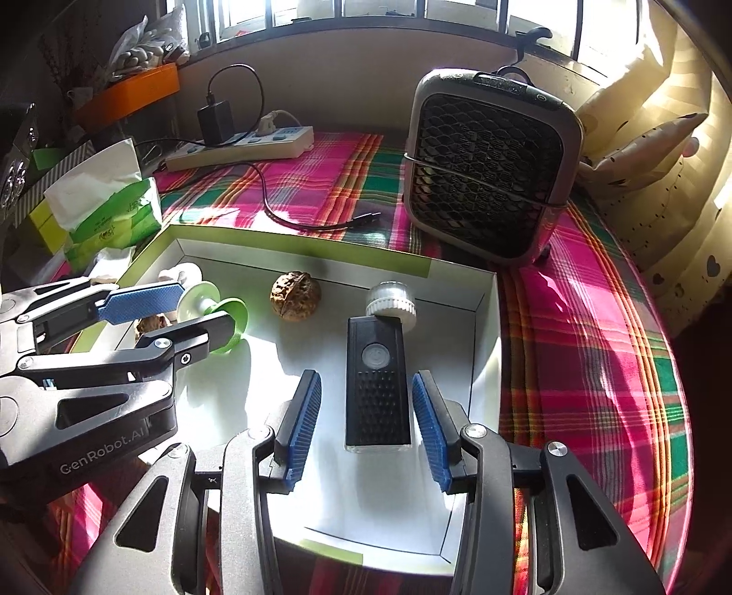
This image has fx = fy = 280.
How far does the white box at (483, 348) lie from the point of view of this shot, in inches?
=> The depth of the white box at (483, 348) is 5.3 in.
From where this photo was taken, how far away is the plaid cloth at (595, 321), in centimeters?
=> From the viewpoint of this photo, the plaid cloth at (595, 321) is 16.4 cm away.
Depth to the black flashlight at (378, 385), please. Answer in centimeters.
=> The black flashlight at (378, 385) is at a depth of 11.7 cm.
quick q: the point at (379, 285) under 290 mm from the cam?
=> yes
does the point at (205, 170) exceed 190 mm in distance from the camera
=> yes
